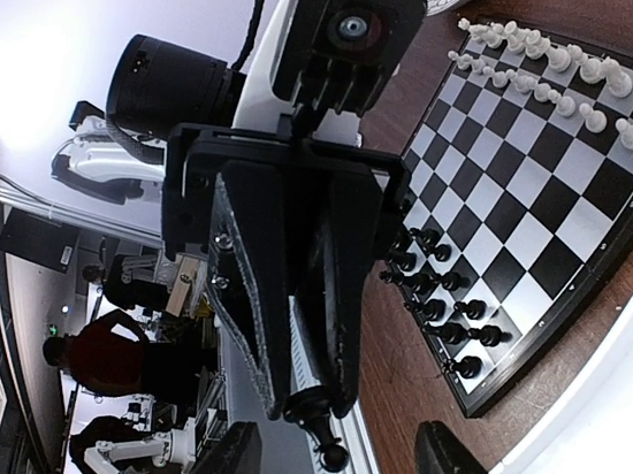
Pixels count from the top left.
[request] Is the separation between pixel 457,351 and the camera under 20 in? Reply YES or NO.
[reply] YES
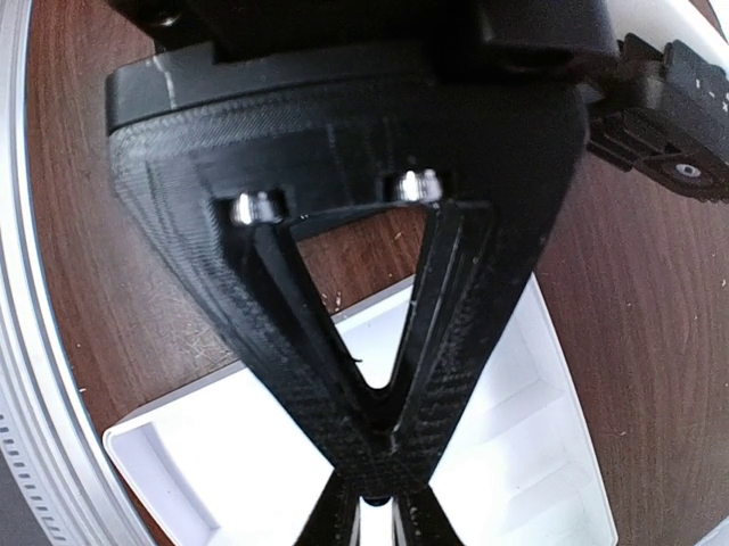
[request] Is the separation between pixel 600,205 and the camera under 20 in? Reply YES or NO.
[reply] YES
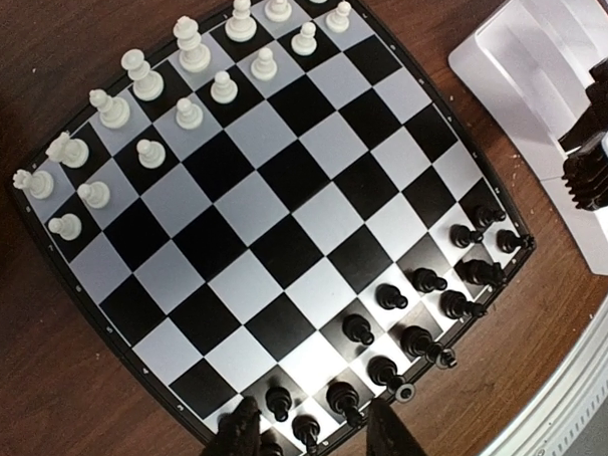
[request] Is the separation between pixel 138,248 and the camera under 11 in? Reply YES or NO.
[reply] YES
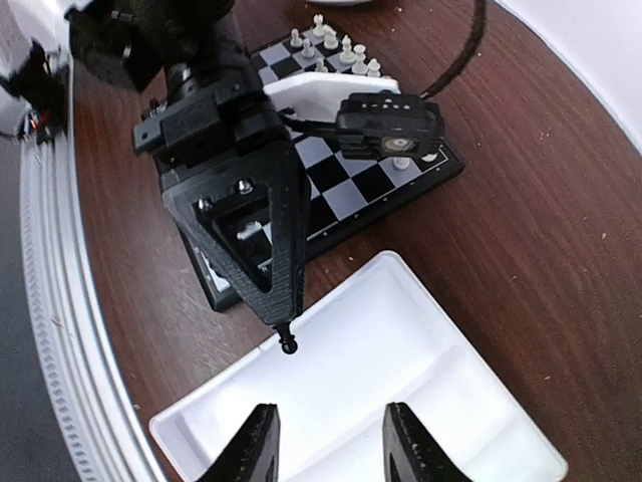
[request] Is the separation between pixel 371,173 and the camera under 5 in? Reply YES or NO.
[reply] NO
